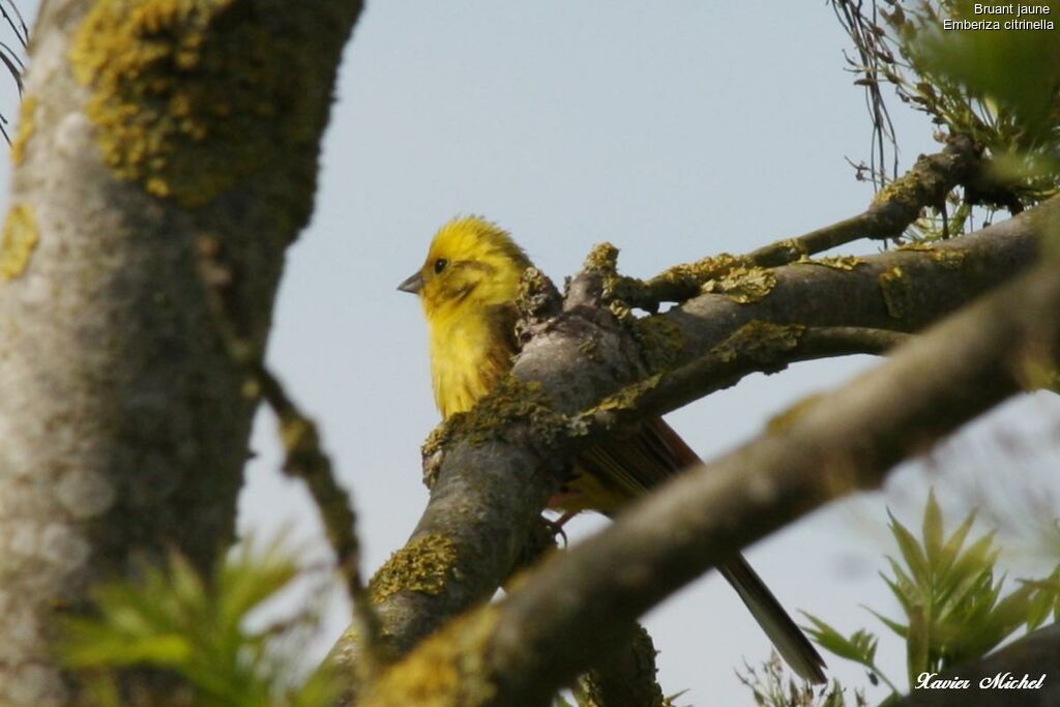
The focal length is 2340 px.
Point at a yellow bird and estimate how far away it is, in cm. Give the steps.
Pixel: (601, 471)
Edge pixels: (427, 261), (824, 680)
Span in the image = sqrt((824 - 427)^2 + (680 - 261)^2) = 577 px
Physical span: about 15.0 cm
Distance from the camera = focal length * physical span / span in the image = 2340 * 15.0 / 577 = 60.8 cm
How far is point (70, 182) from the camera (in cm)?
31.3
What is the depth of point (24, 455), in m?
0.309
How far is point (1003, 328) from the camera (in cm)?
27.4
